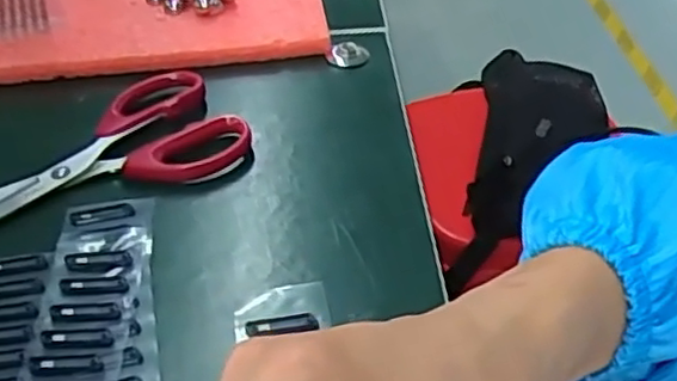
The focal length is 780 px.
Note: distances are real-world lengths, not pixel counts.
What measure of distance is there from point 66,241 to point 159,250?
0.04 metres

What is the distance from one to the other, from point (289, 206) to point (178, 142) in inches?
2.62

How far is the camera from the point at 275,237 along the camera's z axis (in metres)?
0.34

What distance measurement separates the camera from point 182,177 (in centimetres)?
36.6

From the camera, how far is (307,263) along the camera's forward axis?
0.33 meters

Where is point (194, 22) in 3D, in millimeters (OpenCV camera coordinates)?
(-84, -98, 450)

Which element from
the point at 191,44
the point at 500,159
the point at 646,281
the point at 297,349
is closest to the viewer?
the point at 297,349

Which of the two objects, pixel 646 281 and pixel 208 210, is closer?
pixel 646 281

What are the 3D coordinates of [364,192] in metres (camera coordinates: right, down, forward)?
(0.012, 0.001, 0.359)

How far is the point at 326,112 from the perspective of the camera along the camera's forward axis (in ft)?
1.34

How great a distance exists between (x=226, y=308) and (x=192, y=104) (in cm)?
13.1

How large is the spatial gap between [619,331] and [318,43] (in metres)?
0.24

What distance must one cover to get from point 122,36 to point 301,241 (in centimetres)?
18.2

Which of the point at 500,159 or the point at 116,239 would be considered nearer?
the point at 116,239

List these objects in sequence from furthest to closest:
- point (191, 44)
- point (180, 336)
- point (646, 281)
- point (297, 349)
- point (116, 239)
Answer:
point (191, 44) → point (116, 239) → point (180, 336) → point (646, 281) → point (297, 349)

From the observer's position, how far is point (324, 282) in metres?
0.32

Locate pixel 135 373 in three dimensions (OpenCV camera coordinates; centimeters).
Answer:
(-7.4, 6.6, 29.1)

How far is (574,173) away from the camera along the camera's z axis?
300mm

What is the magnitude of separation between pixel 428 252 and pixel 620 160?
0.290 ft

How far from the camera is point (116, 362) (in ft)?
0.97

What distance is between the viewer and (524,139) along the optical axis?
2.505 ft

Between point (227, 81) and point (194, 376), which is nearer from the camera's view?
point (194, 376)

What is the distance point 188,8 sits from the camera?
0.46 meters
